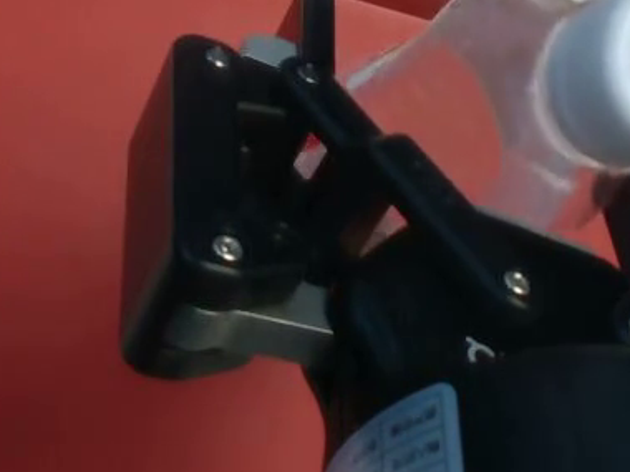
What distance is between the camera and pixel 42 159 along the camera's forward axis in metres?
0.358

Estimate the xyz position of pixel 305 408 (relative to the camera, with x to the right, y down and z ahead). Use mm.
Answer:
(-3, 65, 379)

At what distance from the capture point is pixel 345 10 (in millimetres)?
398

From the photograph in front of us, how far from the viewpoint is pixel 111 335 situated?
360 millimetres

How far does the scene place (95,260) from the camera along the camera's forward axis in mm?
361

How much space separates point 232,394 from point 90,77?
12.6 cm

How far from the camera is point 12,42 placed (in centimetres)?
35.8

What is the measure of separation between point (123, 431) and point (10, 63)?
5.31 inches

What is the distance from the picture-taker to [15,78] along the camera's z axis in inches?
14.07

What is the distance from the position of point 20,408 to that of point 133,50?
0.133 meters

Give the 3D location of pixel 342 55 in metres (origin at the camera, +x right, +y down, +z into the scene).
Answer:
(0.011, -0.071, 0.396)

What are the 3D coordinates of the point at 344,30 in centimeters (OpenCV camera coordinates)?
(1.1, -8.1, 39.7)

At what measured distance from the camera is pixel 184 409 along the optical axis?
1.199ft

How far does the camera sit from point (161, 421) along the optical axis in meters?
0.363

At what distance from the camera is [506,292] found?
13.8 cm

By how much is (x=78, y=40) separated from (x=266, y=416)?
0.153 metres

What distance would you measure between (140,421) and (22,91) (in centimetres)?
12.3
